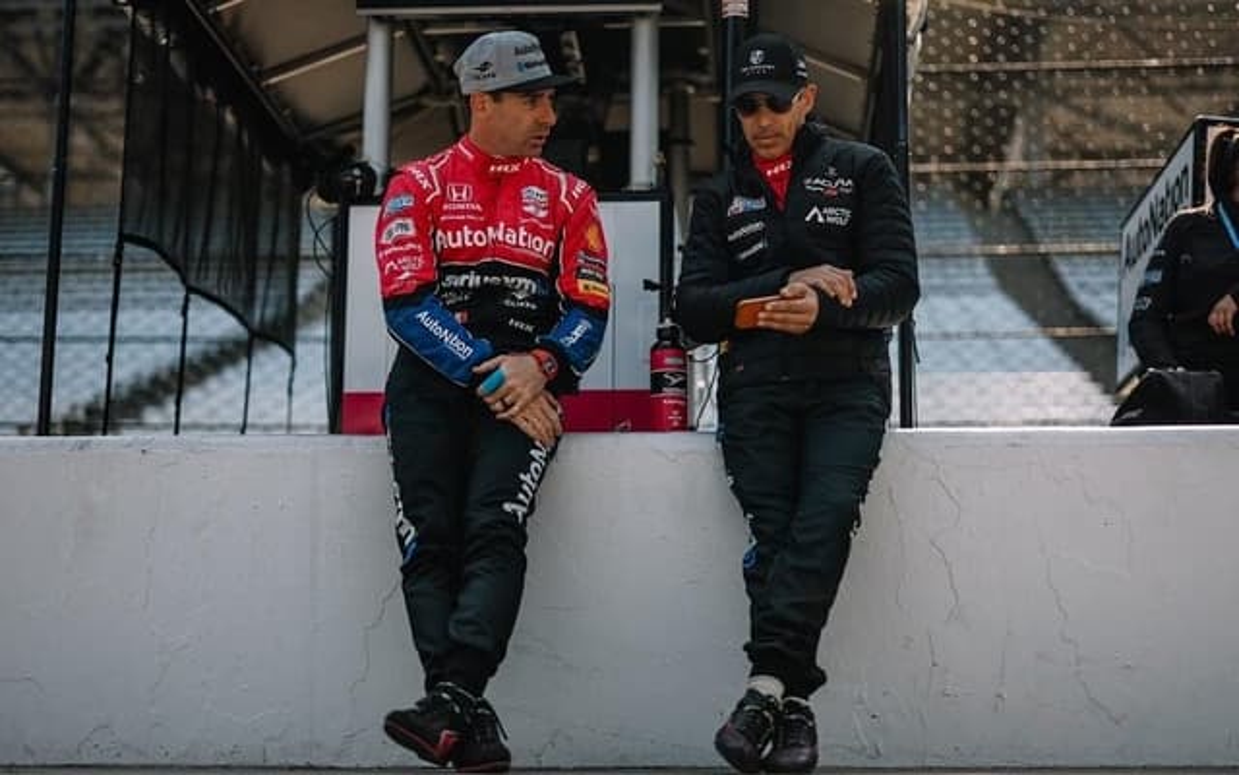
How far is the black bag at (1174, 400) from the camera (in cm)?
450.0
